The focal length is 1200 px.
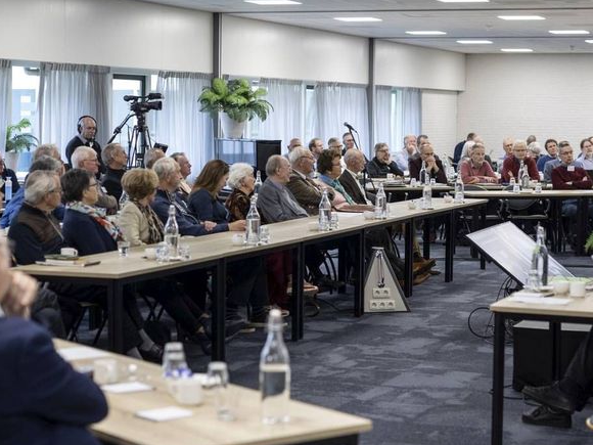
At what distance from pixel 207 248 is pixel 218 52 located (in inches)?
420

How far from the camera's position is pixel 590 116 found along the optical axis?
1064 inches

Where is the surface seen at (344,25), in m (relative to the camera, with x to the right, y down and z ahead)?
(0.80, -3.33, 20.15)

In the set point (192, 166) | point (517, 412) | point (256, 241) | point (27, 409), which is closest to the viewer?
point (27, 409)

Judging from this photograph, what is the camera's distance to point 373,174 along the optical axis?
16456 mm

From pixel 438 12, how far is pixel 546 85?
10399 millimetres

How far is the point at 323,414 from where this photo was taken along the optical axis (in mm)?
3440

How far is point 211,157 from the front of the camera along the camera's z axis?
18093 mm

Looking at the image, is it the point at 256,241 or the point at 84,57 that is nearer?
the point at 256,241

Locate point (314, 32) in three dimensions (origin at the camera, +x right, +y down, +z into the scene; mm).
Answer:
(313, -3339, 20991)

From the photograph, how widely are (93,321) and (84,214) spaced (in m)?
1.55

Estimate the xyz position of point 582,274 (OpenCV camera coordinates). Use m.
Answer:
(2.94, 0.54, 12.22)

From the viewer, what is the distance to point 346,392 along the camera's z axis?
22.9 feet

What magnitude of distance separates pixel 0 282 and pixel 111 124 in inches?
520

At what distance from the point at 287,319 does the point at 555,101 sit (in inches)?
759

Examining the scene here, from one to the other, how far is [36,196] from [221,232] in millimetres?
2490

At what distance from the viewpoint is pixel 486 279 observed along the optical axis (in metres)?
12.0

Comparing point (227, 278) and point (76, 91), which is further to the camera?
point (76, 91)

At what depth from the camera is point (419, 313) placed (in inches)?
390

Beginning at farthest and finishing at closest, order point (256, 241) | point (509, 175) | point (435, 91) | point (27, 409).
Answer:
point (435, 91) > point (509, 175) > point (256, 241) > point (27, 409)

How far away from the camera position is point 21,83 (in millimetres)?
14494

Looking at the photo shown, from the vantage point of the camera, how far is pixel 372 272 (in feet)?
32.4

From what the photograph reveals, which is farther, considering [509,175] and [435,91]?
[435,91]
